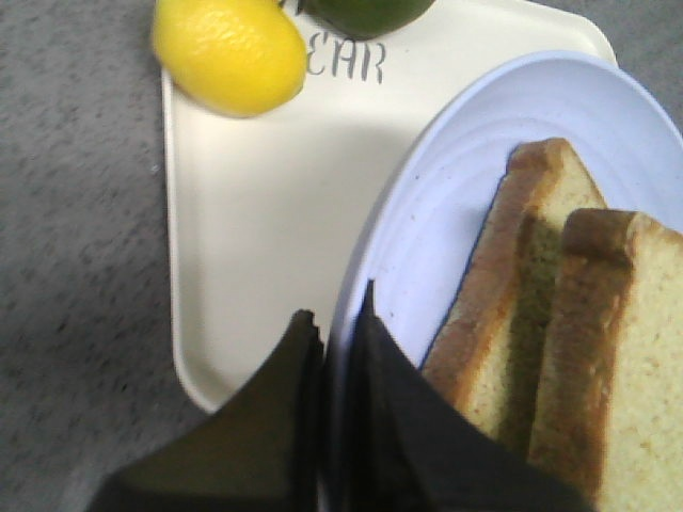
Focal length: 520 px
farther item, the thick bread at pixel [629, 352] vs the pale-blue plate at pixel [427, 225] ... the pale-blue plate
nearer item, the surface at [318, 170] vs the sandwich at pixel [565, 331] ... the sandwich at pixel [565, 331]
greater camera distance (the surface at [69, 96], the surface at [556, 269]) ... the surface at [69, 96]
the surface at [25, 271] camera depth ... 22 cm
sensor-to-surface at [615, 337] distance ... 14 cm
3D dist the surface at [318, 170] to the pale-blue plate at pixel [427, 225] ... 13 cm
